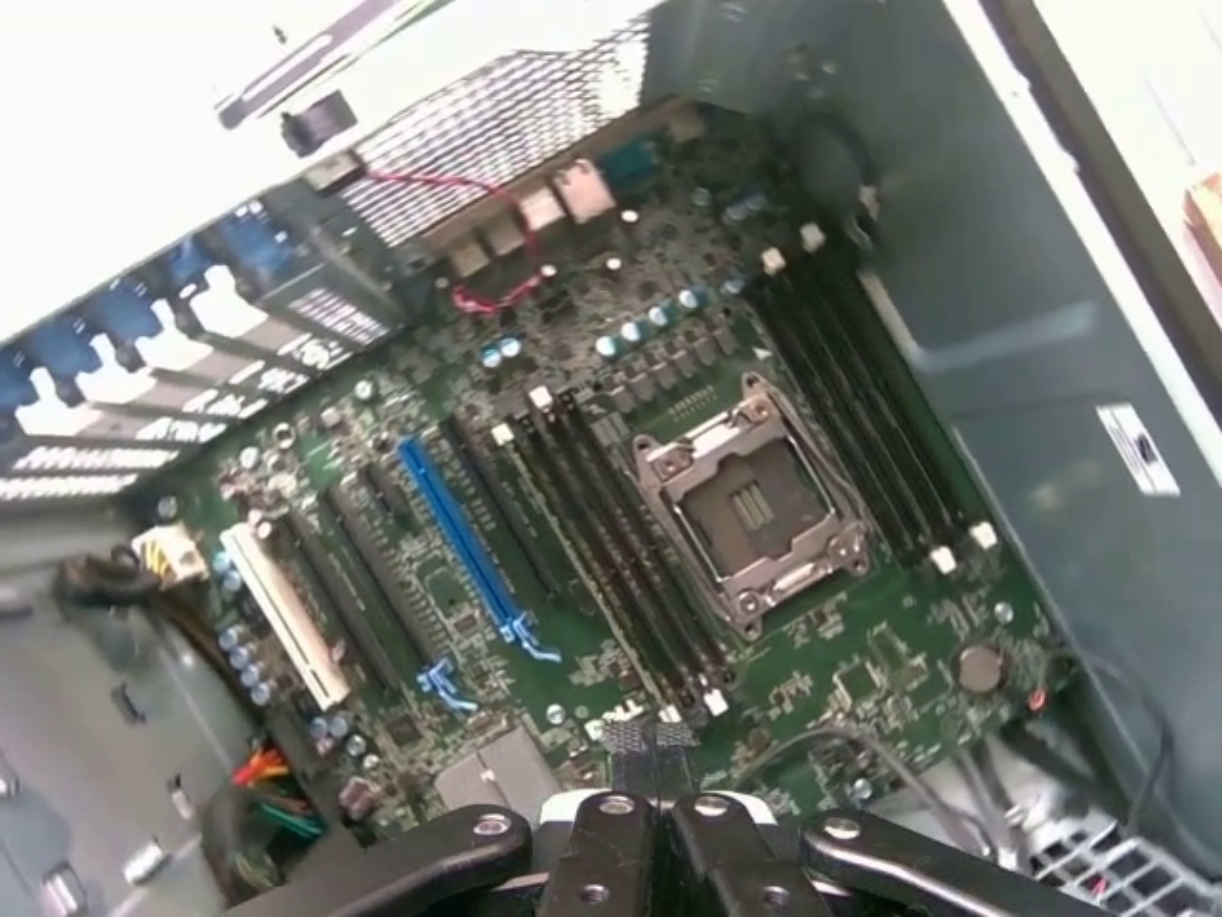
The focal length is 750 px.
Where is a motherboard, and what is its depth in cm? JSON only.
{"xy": [663, 488], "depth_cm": 33.0}
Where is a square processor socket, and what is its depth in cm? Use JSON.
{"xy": [757, 505], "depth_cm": 33.4}
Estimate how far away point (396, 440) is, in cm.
33.2
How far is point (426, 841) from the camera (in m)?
0.095
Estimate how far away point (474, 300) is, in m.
0.330
